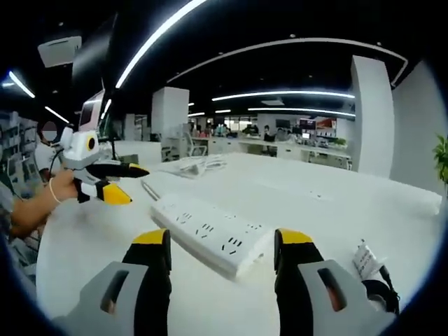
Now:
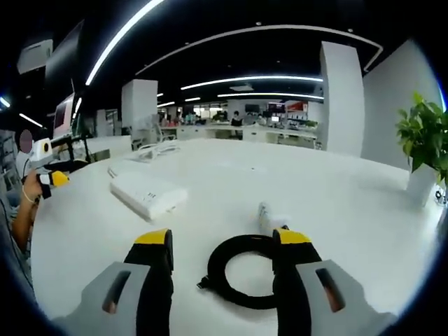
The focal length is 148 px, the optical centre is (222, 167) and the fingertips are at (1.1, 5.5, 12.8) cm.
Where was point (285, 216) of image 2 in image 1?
[385, 258]
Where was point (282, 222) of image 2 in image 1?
[382, 264]
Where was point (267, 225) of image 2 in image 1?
[371, 270]
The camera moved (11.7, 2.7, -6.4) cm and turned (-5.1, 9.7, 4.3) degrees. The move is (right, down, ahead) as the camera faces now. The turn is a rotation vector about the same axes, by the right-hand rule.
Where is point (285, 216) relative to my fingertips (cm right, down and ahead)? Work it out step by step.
In image 1: (385, 258)
Lens distortion: too large to triangulate
Depth by eye: about 17.4 cm
Right of the camera: about 8.2 cm
Down from the camera: about 6.5 cm
Offset = (right, down, depth) - fingertips = (8.2, 6.5, 17.4) - (1.1, 5.5, 12.8) = (7.1, 1.0, 4.6) cm
Would closing now pinch that exact spot? no
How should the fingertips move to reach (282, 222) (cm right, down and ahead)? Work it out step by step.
In image 1: (382, 264)
Lens distortion: too large to triangulate
Depth by eye: about 16.9 cm
Right of the camera: about 7.6 cm
Down from the camera: about 7.0 cm
Offset = (right, down, depth) - fingertips = (7.6, 7.0, 16.9) - (1.1, 5.5, 12.8) = (6.5, 1.5, 4.1) cm
Would closing now pinch that exact spot? no
